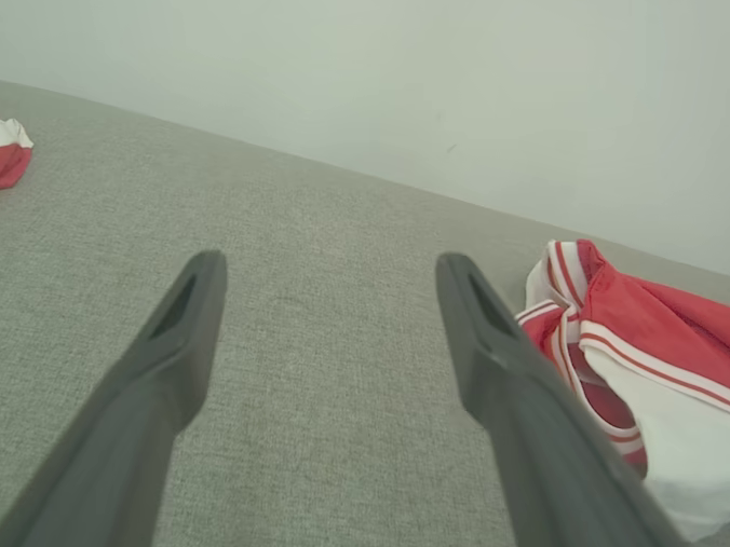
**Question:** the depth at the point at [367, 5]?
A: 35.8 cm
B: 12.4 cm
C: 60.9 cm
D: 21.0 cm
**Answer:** C

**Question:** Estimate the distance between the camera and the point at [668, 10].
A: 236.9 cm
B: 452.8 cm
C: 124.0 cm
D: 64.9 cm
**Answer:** D

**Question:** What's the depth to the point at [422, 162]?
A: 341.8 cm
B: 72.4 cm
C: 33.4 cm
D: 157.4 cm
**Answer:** B

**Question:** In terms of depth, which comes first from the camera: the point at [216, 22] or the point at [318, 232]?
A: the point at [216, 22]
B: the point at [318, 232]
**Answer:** B

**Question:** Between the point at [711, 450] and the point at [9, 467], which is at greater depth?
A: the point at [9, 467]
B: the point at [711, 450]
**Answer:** B

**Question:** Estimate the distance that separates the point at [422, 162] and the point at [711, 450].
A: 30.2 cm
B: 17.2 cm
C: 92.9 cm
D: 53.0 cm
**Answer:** D

